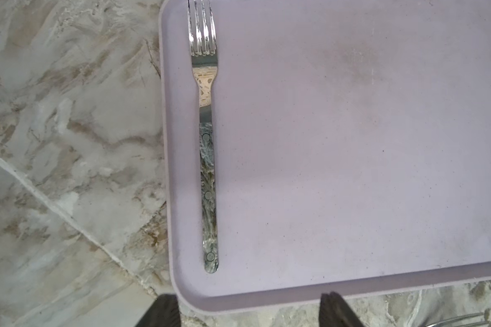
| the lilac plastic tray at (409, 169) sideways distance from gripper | 14 cm right |
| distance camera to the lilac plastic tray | 25 cm |
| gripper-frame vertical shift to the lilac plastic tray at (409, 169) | 4 cm down |
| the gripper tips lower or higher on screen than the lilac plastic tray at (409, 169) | lower |
